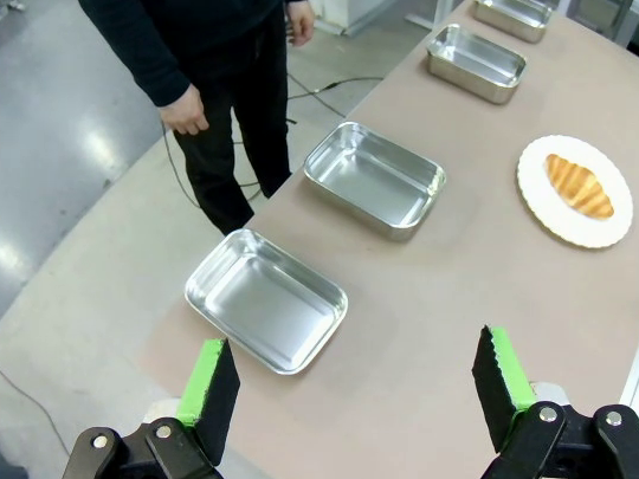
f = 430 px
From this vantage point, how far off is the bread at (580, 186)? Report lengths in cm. 59.3
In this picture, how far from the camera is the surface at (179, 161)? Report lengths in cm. 185.9
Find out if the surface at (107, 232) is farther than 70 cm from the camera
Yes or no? yes
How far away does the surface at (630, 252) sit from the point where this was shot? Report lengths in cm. 57.3
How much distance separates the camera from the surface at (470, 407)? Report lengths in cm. 48.7
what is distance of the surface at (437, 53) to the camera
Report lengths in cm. 72.4
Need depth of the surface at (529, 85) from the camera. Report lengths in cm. 75.7
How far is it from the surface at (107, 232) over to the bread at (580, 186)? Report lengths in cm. 172.8
